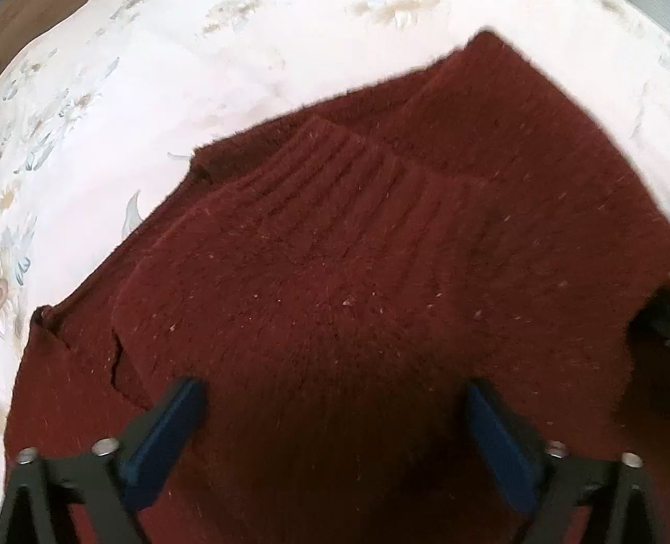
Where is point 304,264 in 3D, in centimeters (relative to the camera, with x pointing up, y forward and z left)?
(0.3, 10.8, 1.0)

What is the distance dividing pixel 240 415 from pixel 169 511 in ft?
0.193

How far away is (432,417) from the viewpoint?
8.5 cm

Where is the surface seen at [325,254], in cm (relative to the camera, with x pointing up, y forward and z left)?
(0.6, 10.8, 0.3)

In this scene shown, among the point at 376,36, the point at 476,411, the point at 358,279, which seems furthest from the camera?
the point at 376,36

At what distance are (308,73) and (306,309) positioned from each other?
0.118m

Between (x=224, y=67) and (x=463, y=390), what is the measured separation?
20.7 cm

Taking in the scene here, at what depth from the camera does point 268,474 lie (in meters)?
0.087

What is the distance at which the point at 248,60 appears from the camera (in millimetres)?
154

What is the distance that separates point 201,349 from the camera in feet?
0.338

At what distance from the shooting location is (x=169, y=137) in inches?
5.90

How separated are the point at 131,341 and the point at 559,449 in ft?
0.481

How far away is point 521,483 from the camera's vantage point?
4.7 centimetres

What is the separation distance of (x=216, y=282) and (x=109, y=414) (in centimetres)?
8.3

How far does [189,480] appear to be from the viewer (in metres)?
0.091

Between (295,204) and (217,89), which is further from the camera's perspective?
(217,89)

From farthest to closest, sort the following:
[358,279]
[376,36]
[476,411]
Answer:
[376,36]
[358,279]
[476,411]

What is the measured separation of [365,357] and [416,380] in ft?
0.056

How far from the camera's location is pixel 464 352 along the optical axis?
0.307 feet

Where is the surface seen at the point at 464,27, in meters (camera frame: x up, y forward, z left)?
(0.142, 0.133, -0.074)

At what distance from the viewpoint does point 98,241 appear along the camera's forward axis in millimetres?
141

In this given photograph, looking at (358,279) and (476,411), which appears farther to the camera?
(358,279)

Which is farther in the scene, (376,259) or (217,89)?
(217,89)
